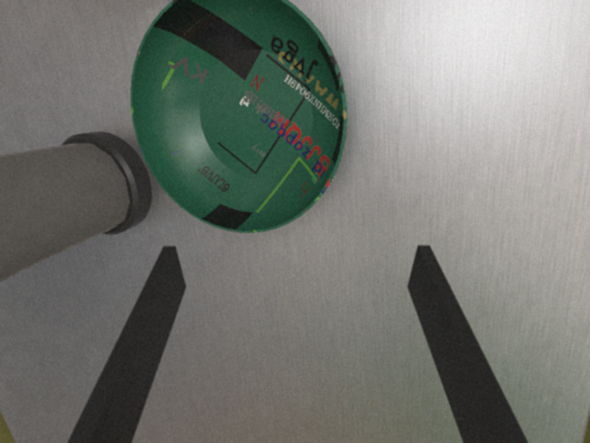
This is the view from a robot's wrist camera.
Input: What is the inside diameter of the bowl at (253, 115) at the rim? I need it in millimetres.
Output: 146
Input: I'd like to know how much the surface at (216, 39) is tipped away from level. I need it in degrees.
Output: 35
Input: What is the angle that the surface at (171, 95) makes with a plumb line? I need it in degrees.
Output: 49
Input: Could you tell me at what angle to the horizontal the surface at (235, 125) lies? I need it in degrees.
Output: 0
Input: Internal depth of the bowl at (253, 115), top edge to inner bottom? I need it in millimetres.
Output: 36
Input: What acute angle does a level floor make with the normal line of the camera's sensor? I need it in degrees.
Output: 63
